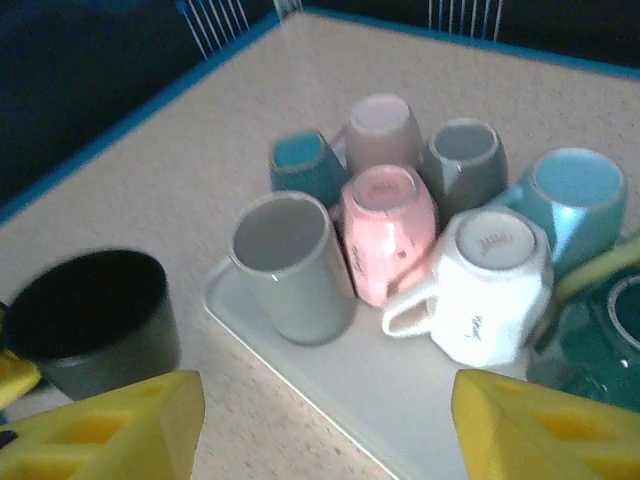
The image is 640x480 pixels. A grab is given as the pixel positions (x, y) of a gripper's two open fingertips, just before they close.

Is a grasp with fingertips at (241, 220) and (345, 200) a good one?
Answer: No

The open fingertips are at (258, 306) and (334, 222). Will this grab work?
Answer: Yes

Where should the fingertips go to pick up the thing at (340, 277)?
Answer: [[237, 284], [343, 231]]

